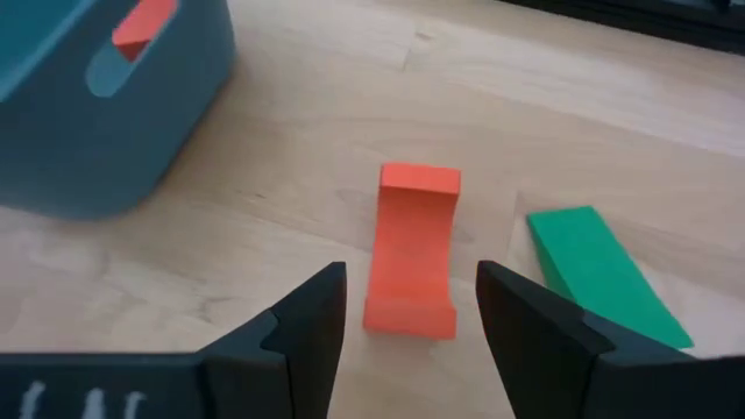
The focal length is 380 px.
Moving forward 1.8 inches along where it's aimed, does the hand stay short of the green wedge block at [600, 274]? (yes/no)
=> No.
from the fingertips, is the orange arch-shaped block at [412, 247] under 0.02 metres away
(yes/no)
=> No.
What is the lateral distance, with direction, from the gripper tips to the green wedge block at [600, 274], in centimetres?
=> 7 centimetres to the right.
